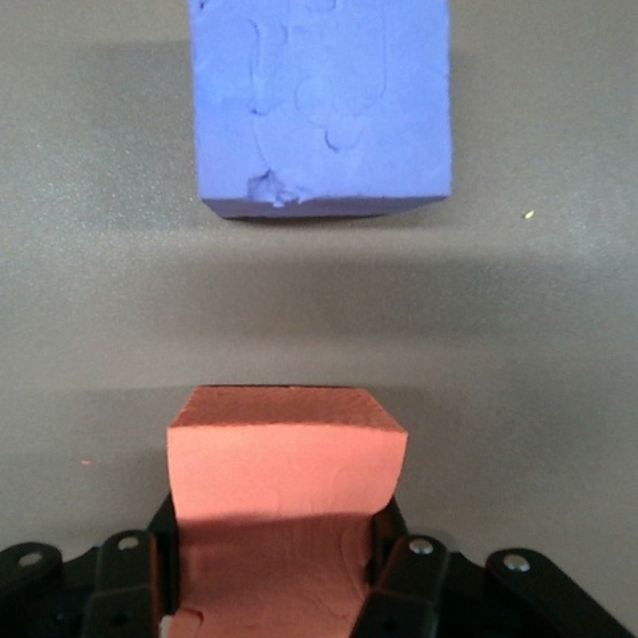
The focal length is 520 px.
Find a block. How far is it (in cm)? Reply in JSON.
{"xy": [322, 118], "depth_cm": 12.1}
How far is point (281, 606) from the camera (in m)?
0.129
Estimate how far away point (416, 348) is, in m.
0.189
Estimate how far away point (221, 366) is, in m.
0.183
